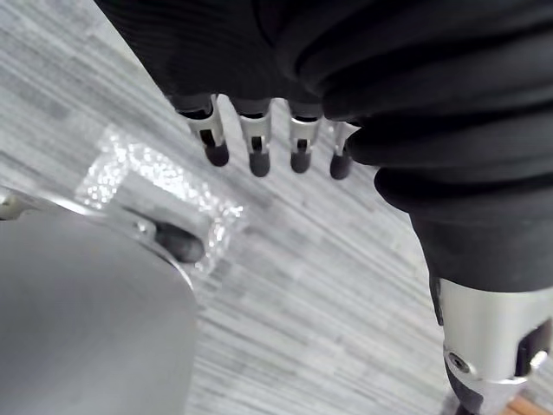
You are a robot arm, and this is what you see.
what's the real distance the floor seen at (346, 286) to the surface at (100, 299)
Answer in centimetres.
59.6 centimetres
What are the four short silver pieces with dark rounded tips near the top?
Robot fingers
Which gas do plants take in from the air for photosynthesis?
Carbon dioxide
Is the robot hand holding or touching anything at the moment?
No, its visible fingers don't appear to be holding anything.
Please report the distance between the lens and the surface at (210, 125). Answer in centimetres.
14.5 centimetres
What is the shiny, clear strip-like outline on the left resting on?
It is on the grey streaked floor.
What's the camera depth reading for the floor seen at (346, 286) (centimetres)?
66.2 centimetres
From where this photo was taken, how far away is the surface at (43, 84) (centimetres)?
48.2 centimetres
